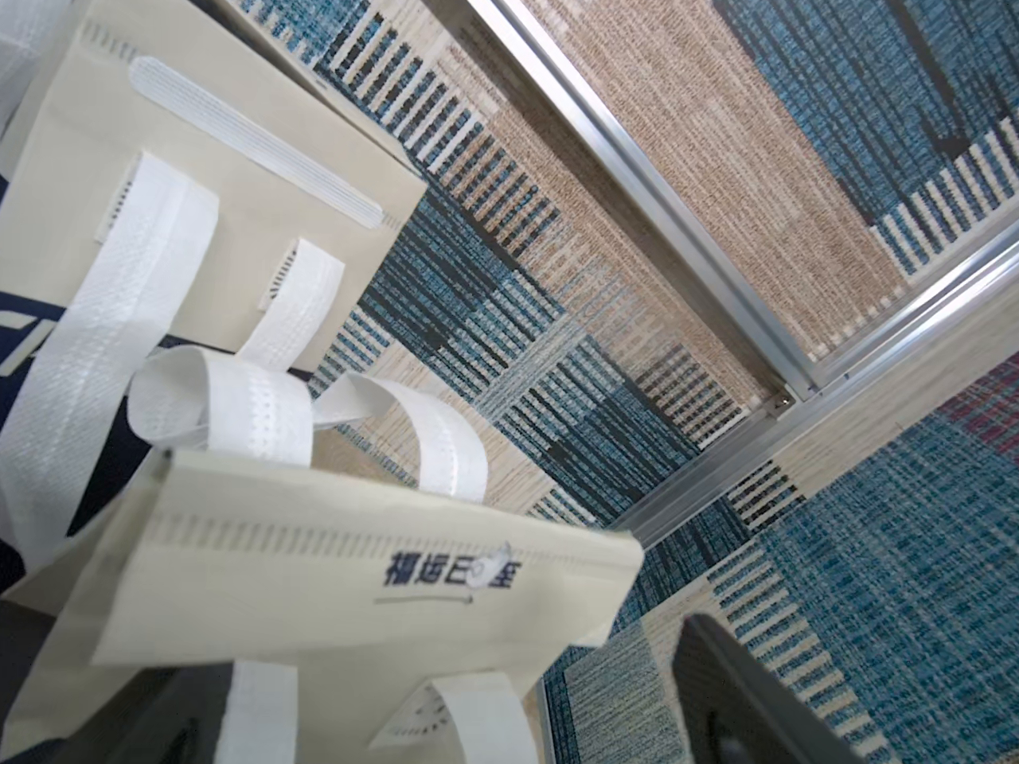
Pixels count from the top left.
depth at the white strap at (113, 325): 15 cm
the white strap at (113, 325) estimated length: 11 cm
